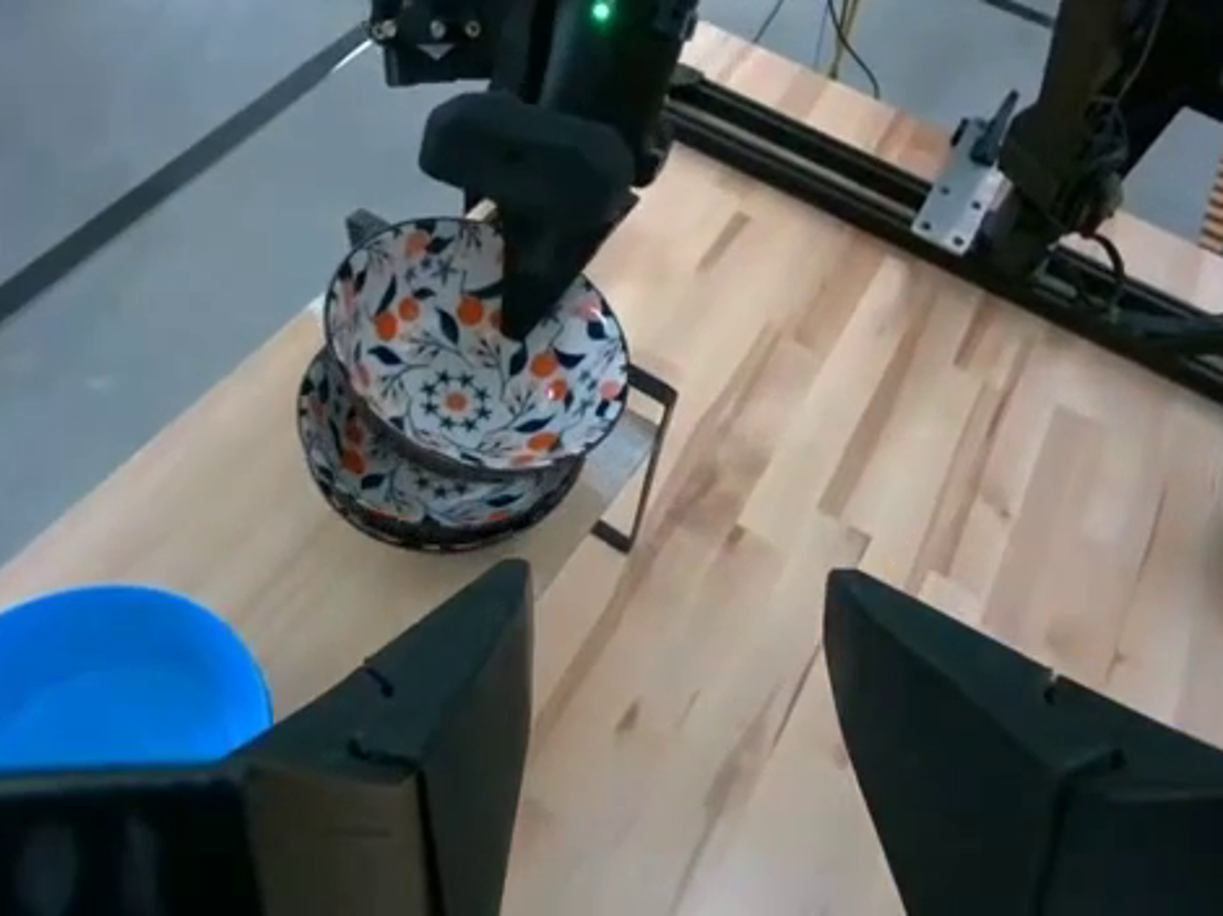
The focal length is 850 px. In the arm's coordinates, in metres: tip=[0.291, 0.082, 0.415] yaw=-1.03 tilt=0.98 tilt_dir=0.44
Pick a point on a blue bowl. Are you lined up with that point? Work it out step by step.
Blue bowl: at (71, 683)
Going straight down, the gripper lands: below the image
Offset right in the image: about -0.186 m
Offset up in the image: about 0.066 m
Image right, in the arm's axes = (cos(yaw), sin(yaw)) = (cos(-1.03), sin(-1.03)) = (0.515, -0.857)
Image up, in the arm's axes = (-sin(yaw), cos(yaw)) = (0.857, 0.515)
Move = offset right * image right + offset up * image up = -0.186 * (0.515, -0.857) + 0.066 * (0.857, 0.515) = (-0.039, 0.193) m
New position = tip + move = (0.291, 0.082) + (-0.039, 0.193) = (0.252, 0.275) m
Distance to move = sqrt((-0.039)^2 + 0.193^2) = 0.197 m
Lined up (within 0.02 m)? 0.197 >= 0.02, so no
